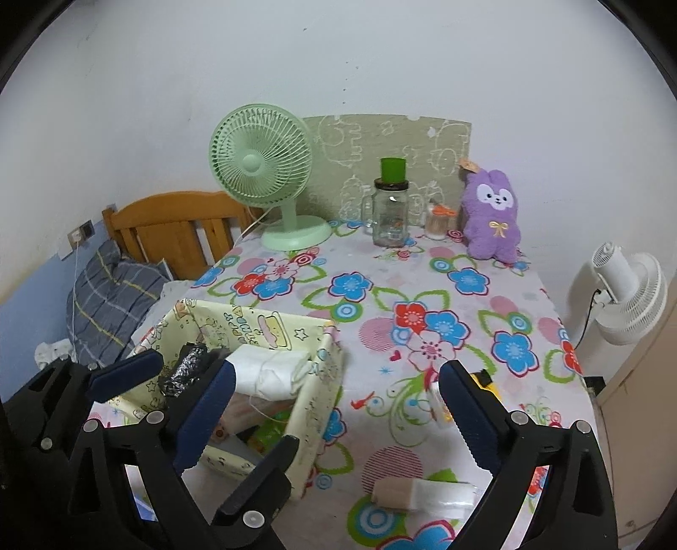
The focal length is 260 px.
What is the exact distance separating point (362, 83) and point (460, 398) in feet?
2.127

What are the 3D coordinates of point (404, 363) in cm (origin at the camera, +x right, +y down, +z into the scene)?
(8.6, 9.3, 31.2)

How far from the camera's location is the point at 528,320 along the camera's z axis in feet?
1.123

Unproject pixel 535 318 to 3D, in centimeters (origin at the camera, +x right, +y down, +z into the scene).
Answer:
(33.3, 4.8, 34.3)

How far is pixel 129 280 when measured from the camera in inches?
31.41

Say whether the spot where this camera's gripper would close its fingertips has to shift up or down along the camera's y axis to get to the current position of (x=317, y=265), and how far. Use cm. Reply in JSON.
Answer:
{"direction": "up", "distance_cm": 8.5}

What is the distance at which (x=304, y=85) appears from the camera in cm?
49.4

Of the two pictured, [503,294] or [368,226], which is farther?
[368,226]

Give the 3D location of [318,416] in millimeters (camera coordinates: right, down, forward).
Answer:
(-15, 108, 203)

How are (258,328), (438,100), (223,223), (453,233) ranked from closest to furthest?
1. (258,328)
2. (438,100)
3. (453,233)
4. (223,223)

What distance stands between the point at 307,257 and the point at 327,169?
10.18 inches

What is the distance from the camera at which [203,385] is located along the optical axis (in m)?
0.088

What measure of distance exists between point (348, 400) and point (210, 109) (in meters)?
0.812

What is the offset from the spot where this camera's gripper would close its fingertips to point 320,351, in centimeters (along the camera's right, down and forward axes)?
(-1.4, 1.5, 8.3)

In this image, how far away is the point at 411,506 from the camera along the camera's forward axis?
0.163 metres

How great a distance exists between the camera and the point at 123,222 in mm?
882

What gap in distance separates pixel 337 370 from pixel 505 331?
0.265m

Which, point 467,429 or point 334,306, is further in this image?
point 334,306

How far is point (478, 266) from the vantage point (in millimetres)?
476

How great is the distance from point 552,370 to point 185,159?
106.0 centimetres

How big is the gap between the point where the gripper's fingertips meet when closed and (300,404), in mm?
69

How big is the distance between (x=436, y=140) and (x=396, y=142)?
0.096 m

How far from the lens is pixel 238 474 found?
0.435ft

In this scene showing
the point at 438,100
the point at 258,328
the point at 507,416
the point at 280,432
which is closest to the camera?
the point at 507,416

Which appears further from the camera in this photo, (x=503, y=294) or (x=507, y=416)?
(x=503, y=294)

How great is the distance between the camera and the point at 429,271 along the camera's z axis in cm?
47.2

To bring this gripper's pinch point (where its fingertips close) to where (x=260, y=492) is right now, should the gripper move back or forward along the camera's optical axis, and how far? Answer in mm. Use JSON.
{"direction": "back", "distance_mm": 61}
